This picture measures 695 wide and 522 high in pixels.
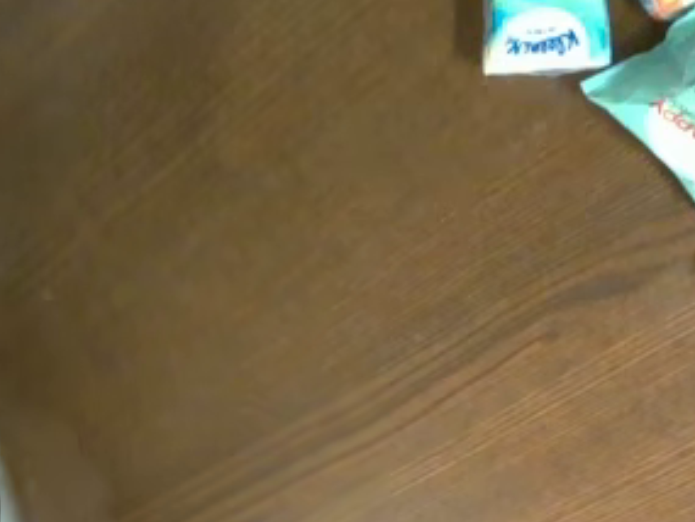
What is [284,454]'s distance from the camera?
1.394 feet

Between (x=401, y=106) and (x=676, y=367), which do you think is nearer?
(x=676, y=367)

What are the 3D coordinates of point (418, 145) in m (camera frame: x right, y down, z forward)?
(0.034, -0.055, 0.373)

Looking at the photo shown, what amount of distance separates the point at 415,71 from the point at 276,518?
243mm

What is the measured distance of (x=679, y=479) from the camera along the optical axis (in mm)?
352

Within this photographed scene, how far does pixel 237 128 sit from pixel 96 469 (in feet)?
0.712

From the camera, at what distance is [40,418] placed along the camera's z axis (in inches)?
19.01

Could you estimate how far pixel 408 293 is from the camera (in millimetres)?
386

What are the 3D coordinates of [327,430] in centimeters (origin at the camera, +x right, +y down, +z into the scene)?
(-0.9, 8.5, 41.3)

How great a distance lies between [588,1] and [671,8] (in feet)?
0.111

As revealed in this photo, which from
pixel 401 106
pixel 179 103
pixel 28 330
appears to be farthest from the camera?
pixel 28 330

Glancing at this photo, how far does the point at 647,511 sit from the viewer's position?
1.181 ft

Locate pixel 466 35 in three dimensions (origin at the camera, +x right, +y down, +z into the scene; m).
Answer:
(0.056, -0.104, 0.356)

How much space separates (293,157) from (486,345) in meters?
0.132

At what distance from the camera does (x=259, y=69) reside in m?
0.397

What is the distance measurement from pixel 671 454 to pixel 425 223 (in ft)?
0.495

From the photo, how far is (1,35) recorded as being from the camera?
1.491 ft

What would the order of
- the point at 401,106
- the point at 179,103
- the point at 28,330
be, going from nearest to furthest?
the point at 401,106 < the point at 179,103 < the point at 28,330

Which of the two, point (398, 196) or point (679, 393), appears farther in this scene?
point (398, 196)

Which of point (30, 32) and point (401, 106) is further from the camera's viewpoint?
point (30, 32)

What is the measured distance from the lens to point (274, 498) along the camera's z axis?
431mm

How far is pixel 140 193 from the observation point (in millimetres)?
434

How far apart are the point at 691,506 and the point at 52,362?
349 mm
